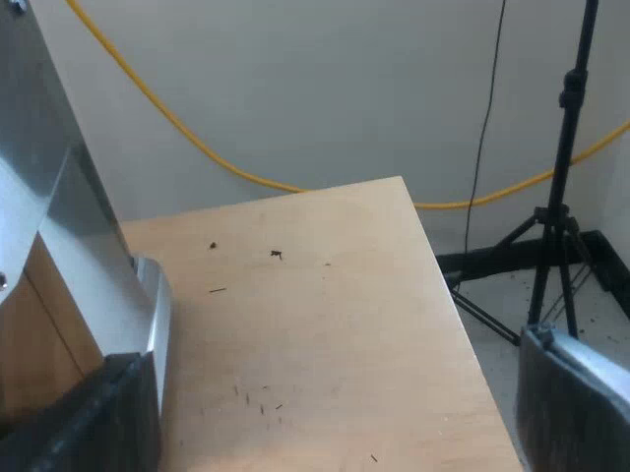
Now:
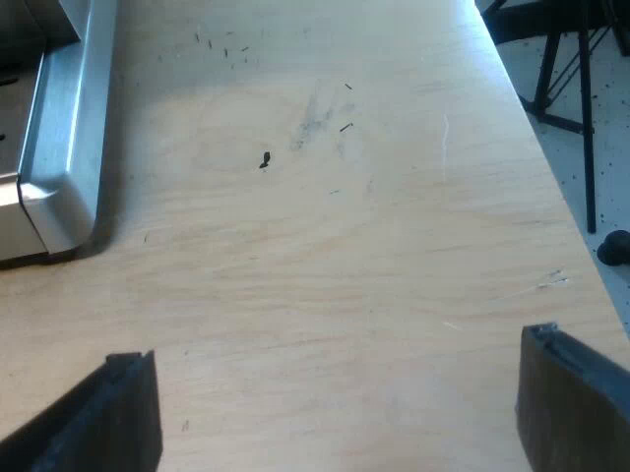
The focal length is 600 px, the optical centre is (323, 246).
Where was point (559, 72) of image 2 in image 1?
[549, 306]
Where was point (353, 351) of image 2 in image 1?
out of view
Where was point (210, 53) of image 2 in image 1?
[248, 409]
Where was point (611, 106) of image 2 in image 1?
[598, 341]
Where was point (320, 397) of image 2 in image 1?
out of view
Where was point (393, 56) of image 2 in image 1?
[413, 426]
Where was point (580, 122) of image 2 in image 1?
hidden
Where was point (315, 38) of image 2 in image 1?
[342, 399]
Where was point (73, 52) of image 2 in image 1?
hidden
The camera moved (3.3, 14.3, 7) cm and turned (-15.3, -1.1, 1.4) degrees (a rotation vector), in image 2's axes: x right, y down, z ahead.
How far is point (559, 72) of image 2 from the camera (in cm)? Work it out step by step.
In image 1: (549, 306)
Lens distortion: small
Corrected for the turn = (549, 306) rotated by (15.3, 1.1, -1.4) degrees = (564, 139)
Shift in y = 139 - 72 = 67 px
Pixels from centre = 139 - 246 = -107 px
Depth = (focal length * move down - pixels from centre * move ahead) / shift = (600 * 14.3 - (-107) * 7) / 67 = (8580 - (-749)) / 67 = 9329 / 67 = 139.2 cm
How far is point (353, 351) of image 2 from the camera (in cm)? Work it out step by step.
In image 1: out of view, so can't triangulate
Estimated depth ~ 30.4 cm
